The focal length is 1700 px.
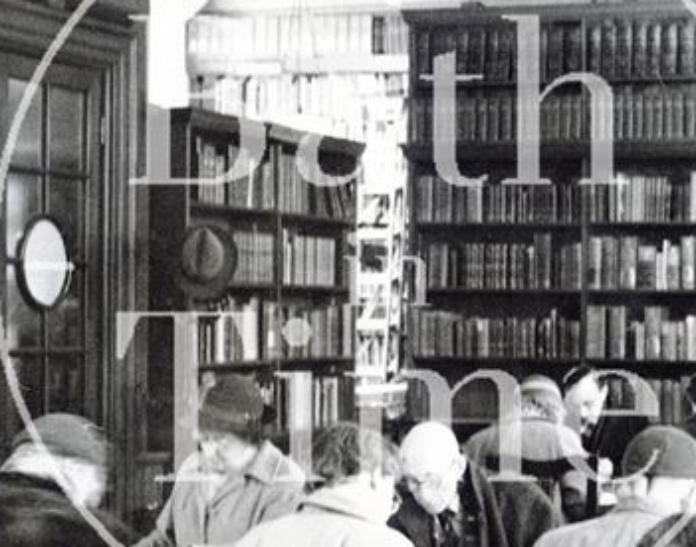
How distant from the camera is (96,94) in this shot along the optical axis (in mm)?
7189

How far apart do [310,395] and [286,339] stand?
343mm

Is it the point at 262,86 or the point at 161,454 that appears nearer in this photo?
the point at 161,454

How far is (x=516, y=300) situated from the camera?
30.0 ft

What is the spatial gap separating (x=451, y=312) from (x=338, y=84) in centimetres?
153

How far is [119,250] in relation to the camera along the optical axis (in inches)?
285

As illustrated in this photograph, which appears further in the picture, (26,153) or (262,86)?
(262,86)

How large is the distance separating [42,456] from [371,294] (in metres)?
5.27

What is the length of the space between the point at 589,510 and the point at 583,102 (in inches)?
148

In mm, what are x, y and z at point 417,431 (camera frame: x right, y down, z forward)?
(210, 478, 5135)

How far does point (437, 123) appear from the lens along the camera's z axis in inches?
359

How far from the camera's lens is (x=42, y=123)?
22.4ft

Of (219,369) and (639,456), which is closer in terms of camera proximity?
(639,456)

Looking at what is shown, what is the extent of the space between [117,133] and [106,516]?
3.32 metres

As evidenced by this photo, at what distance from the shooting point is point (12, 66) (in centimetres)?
661

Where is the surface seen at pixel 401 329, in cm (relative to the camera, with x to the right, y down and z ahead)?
(30, 32, 960)

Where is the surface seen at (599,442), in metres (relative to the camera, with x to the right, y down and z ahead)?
(1.09, 0.74, 7.34)

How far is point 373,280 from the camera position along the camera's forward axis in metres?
9.69

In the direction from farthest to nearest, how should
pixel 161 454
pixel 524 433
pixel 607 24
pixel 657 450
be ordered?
pixel 607 24
pixel 161 454
pixel 524 433
pixel 657 450

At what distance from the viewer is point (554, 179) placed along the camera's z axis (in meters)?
9.01

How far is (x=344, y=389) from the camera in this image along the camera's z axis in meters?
9.32

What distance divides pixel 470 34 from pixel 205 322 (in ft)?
7.65

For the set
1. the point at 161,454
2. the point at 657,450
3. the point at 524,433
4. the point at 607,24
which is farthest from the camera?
the point at 607,24
